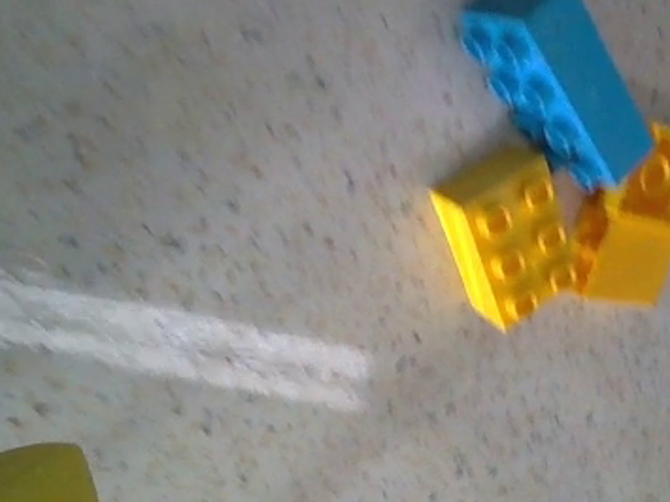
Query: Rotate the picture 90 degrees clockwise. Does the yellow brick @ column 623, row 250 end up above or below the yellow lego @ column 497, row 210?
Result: Below.
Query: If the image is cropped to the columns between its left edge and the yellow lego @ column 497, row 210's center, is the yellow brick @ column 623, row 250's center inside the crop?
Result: No.
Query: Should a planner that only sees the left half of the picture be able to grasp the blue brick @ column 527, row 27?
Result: No.
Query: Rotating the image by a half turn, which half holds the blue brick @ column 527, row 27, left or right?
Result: Left.
